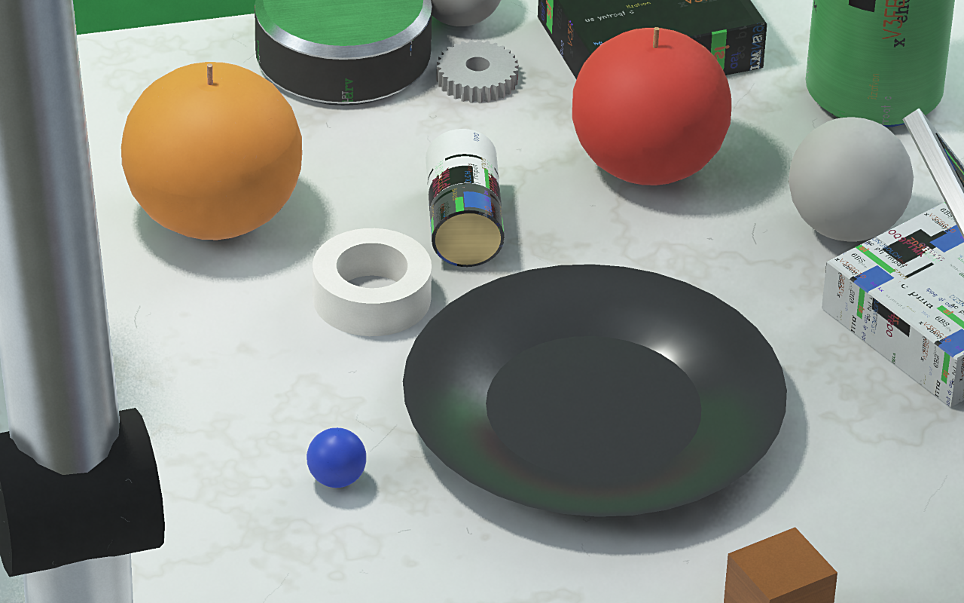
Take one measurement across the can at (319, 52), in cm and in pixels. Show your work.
Real size: about 8.3 cm
Edges: (256, 52), (430, 52)
Size in the image = 430 - 256 = 174 px
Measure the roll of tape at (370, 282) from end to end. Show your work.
Real size: about 5.2 cm
Edges: (312, 282), (431, 282)
Size in the image = 431 - 312 = 119 px
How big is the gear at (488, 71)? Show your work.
Real size: about 3.9 cm
Edges: (437, 71), (518, 71)
Size in the image = 518 - 437 = 81 px
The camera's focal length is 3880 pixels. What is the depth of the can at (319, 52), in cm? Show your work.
Depth = focal length * real size / size in the image = 3880 * 8.3 / 174 = 185.1 cm
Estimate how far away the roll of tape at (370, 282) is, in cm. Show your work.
Depth = focal length * real size / size in the image = 3880 * 5.2 / 119 = 169.5 cm
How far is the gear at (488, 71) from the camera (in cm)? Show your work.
Depth = focal length * real size / size in the image = 3880 * 3.9 / 81 = 186.8 cm
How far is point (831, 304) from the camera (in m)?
1.740
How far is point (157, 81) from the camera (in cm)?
175.5
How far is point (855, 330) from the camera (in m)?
1.732
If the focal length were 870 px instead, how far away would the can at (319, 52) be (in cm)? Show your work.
Depth = focal length * real size / size in the image = 870 * 8.3 / 174 = 41.5 cm
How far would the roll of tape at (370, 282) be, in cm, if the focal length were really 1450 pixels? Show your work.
Depth = focal length * real size / size in the image = 1450 * 5.2 / 119 = 63.4 cm
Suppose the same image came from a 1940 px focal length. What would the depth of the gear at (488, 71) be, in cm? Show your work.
Depth = focal length * real size / size in the image = 1940 * 3.9 / 81 = 93.4 cm
